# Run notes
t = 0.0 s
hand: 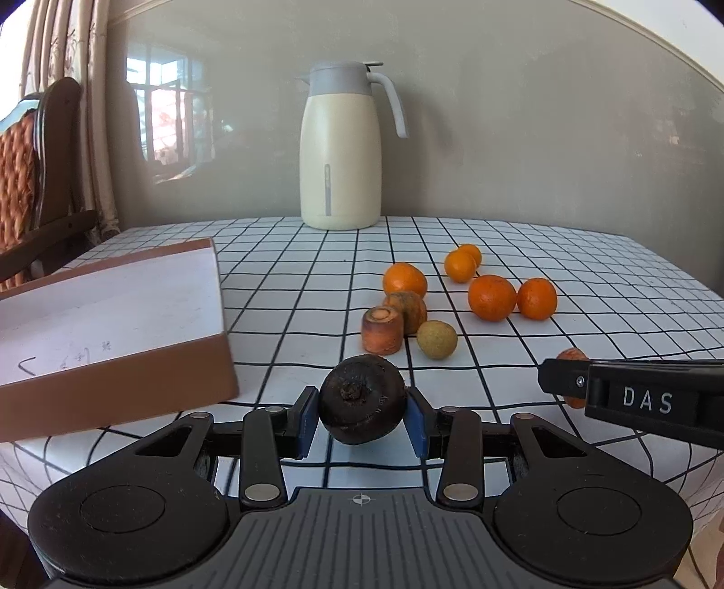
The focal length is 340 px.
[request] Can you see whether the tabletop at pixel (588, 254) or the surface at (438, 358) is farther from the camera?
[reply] the tabletop at pixel (588, 254)
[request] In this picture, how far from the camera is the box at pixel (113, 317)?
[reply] 27.0 centimeters
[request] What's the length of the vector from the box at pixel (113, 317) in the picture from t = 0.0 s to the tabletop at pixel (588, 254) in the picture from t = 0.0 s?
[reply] 65.4 centimeters
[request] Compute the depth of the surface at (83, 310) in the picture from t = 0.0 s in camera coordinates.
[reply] 28.0 centimeters
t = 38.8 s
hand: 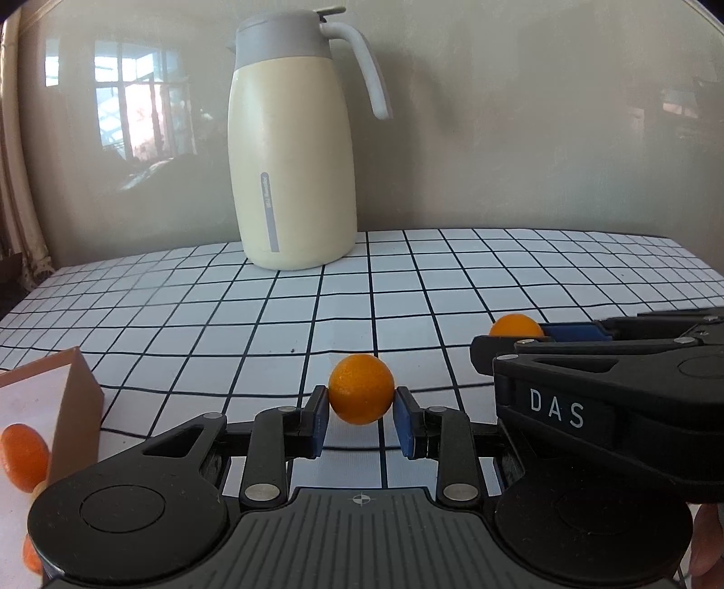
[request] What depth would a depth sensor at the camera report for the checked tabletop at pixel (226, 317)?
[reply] 27.8 centimeters
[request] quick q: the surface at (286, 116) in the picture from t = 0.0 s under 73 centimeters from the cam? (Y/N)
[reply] Y
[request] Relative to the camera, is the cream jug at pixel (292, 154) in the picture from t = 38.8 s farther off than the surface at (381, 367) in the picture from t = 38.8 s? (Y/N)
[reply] Y
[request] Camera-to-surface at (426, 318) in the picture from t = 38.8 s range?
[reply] 26.4 centimeters
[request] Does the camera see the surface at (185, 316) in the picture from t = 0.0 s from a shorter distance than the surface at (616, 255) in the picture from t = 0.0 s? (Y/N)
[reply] Y
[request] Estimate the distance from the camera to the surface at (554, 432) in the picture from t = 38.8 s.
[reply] 7.0 centimeters
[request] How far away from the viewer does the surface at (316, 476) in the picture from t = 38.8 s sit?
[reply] 15.3 centimeters
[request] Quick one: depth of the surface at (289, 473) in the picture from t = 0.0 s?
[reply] 15.0 centimeters
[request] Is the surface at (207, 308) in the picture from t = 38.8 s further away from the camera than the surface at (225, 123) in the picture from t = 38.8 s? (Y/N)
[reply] N
